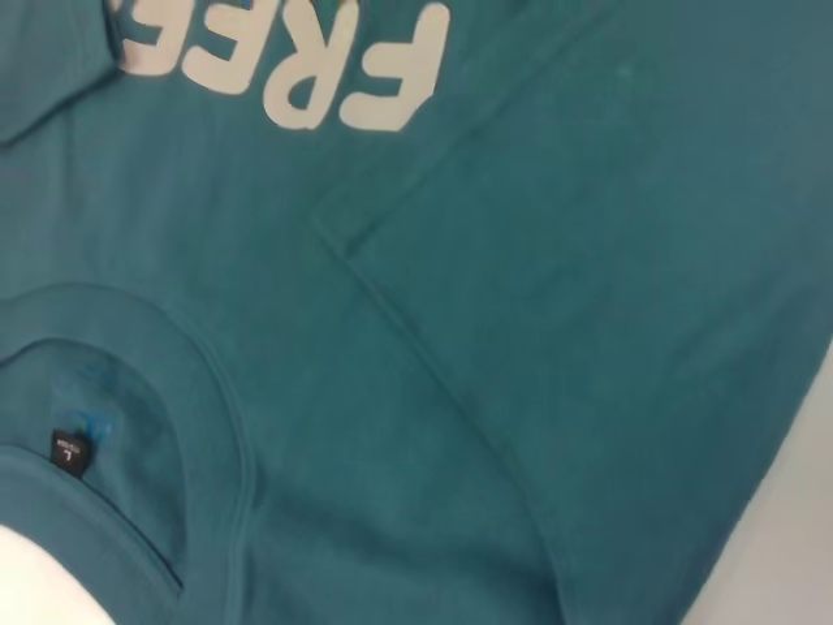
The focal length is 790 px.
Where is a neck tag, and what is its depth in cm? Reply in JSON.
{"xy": [73, 453], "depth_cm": 30.3}
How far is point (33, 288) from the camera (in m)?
0.328
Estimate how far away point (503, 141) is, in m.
0.264
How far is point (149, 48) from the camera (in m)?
0.333
